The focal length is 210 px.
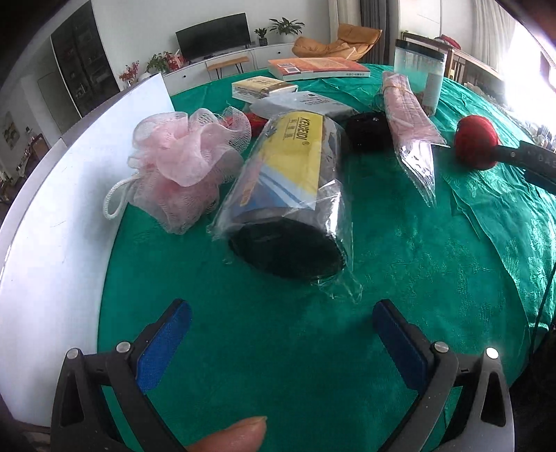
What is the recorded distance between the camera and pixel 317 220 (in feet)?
0.274

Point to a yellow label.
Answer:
(289, 195)

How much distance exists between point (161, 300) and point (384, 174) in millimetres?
205

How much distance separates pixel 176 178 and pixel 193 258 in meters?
0.057

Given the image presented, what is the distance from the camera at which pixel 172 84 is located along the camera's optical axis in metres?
1.875

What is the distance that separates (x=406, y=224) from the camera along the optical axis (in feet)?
0.453

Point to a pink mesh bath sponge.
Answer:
[184, 163]

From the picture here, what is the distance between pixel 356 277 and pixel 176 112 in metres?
0.180

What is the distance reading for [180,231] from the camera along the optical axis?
15.2 centimetres

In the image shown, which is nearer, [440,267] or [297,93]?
[440,267]

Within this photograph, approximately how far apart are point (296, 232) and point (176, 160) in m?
0.091

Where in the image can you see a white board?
(63, 222)

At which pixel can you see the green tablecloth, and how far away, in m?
(399, 264), 0.123 m

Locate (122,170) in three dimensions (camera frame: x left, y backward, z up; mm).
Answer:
(177, -180, 76)

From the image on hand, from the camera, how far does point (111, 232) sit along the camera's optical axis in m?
0.158

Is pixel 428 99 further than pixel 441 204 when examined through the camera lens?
Yes

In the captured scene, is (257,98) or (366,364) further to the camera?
(257,98)

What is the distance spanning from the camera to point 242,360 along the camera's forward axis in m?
0.103

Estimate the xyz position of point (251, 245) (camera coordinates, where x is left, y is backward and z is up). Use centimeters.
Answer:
(1.4, -10.2, -0.3)

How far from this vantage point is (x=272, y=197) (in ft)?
0.302

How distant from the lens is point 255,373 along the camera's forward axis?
98 mm
